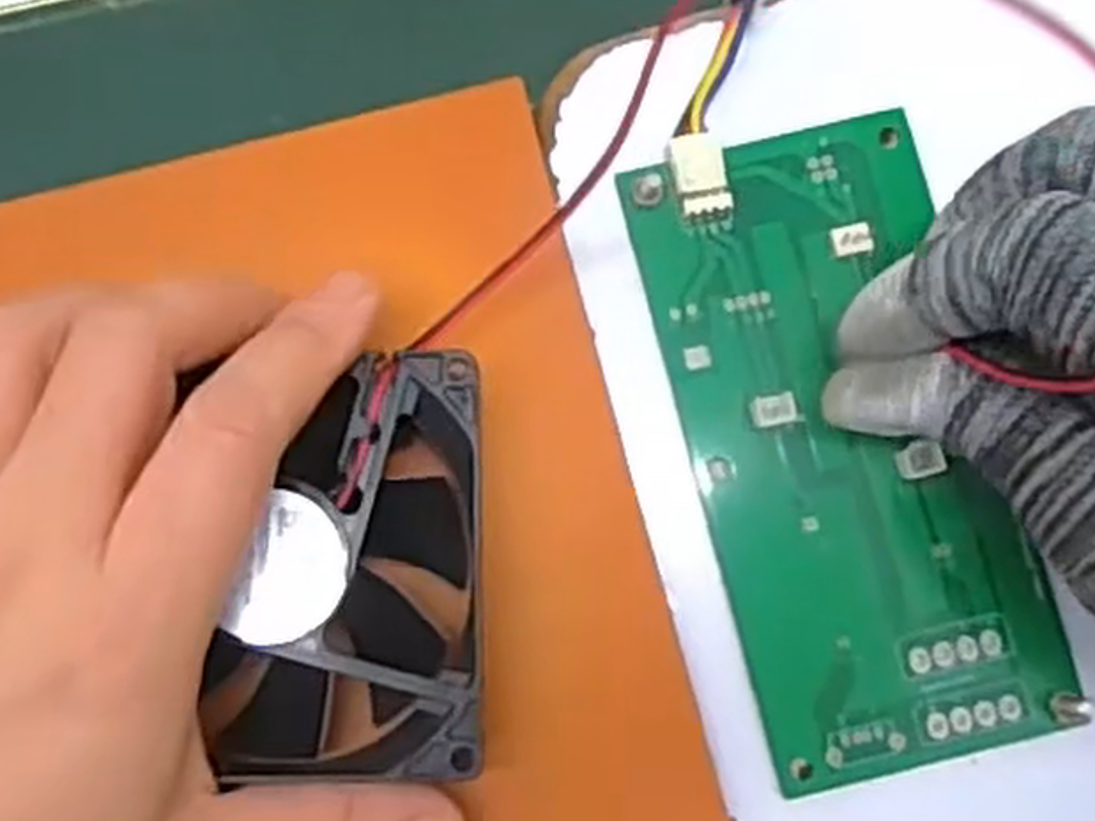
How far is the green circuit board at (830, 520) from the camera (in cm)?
28.0
